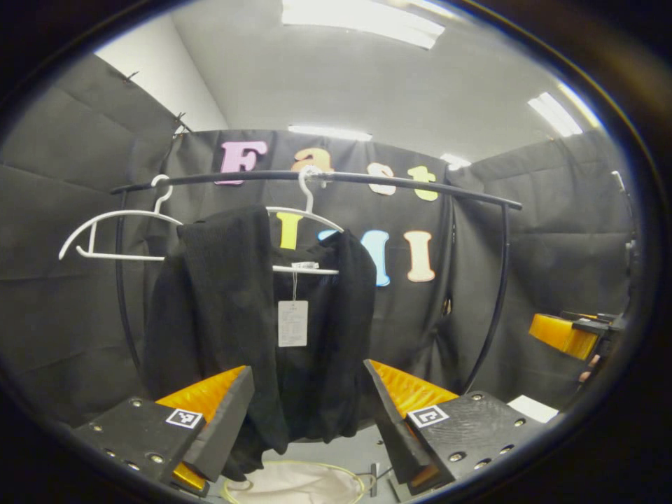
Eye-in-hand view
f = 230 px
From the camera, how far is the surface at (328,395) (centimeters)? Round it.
Around 38 centimeters

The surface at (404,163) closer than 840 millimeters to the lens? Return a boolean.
False

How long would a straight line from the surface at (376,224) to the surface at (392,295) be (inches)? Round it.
Around 17 inches

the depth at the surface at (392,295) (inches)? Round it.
Around 44 inches

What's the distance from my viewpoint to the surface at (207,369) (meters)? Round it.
Around 0.20 meters

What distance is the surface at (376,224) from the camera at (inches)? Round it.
Around 44 inches

